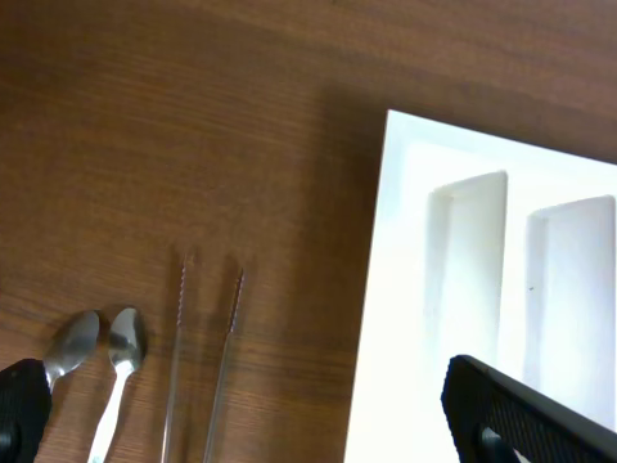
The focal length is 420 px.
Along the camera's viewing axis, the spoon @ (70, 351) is 10.4 inches out.
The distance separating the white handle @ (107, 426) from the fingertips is 8.5 inches.
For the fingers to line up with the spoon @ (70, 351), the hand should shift 4.5 inches left.
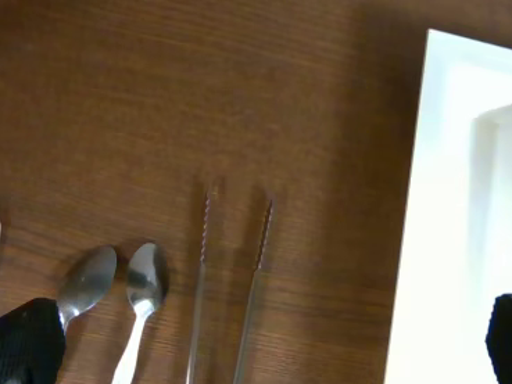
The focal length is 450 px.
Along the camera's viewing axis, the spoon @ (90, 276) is 10.6 inches out.
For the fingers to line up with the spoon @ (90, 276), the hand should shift 4.4 inches left.
